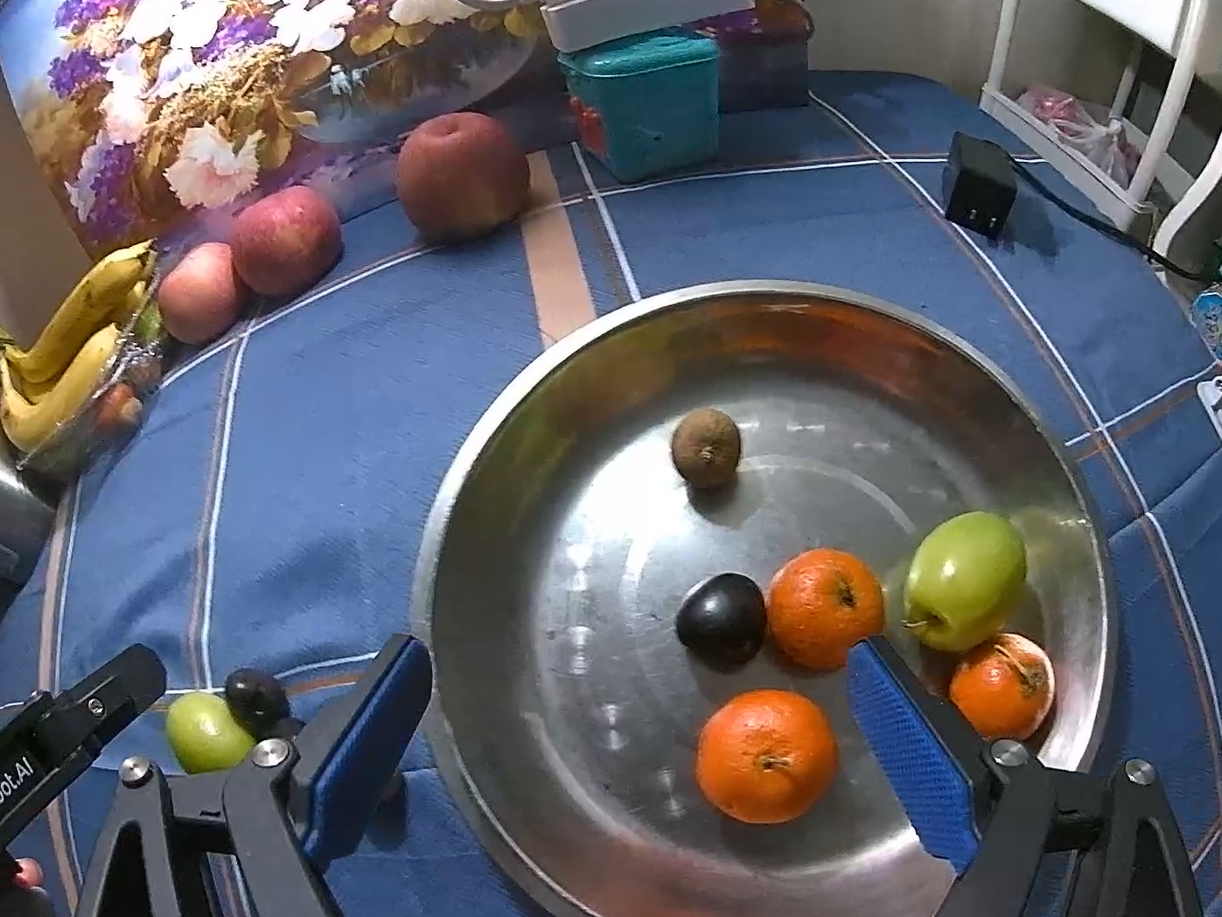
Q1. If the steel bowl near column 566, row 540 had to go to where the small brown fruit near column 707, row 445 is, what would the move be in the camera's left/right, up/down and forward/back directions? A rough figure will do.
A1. 5 centimetres to the right; 3 centimetres up; 1 centimetre back

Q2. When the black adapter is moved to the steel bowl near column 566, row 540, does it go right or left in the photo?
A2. Left

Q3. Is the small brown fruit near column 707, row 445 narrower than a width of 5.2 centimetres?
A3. Yes

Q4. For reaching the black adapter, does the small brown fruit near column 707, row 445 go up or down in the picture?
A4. Up

